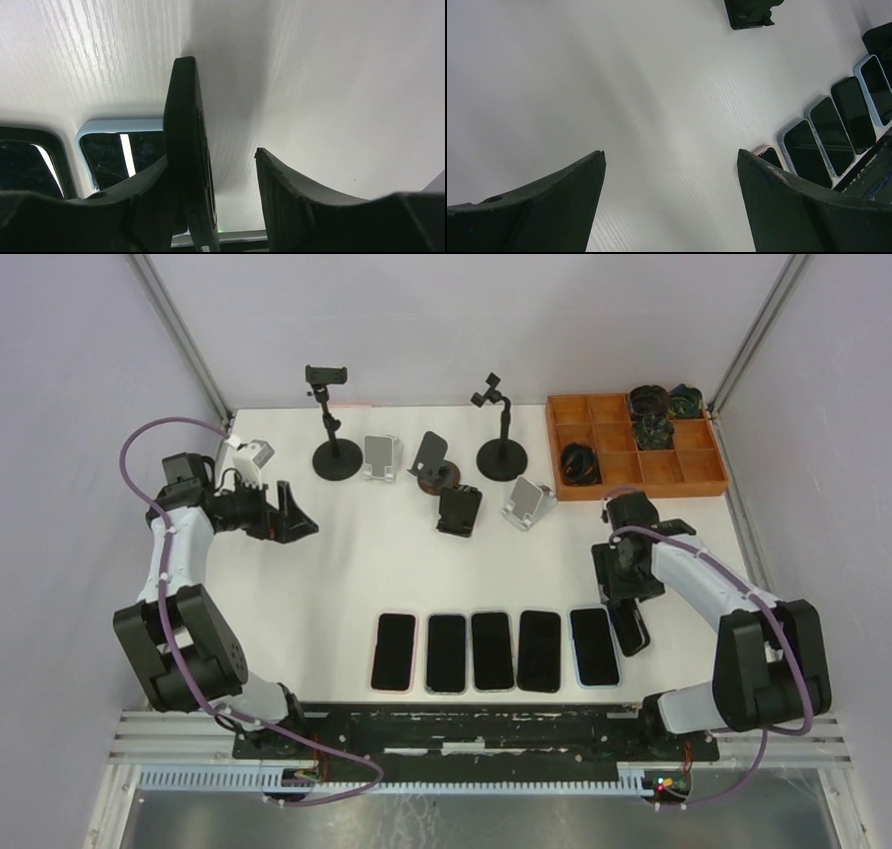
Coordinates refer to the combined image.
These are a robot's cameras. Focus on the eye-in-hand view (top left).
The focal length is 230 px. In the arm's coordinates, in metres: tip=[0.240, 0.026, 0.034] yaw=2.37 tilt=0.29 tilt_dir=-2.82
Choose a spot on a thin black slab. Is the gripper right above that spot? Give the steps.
Thin black slab: pixel (180, 105)
Where the gripper would land: (214, 127)
Gap right in the picture ≈ -0.018 m
Gap up in the picture ≈ 0.055 m
Picture right, in the arm's axes = (cos(yaw), sin(yaw)) = (cos(2.37), sin(2.37)) = (-0.717, 0.697)
Picture up, in the arm's axes = (-sin(yaw), cos(yaw)) = (-0.697, -0.717)
Move = gap right × picture right + gap up × picture up = -0.018 × (-0.717, 0.697) + 0.055 × (-0.697, -0.717) = (-0.025, -0.052) m
Goal = tip + move = (0.240, 0.026) + (-0.025, -0.052) = (0.215, -0.026) m
Length of the move = √((-0.025)² + (-0.052)²) = 0.058 m
Lined up (within 0.02 m)? 0.058 ≥ 0.02, so no
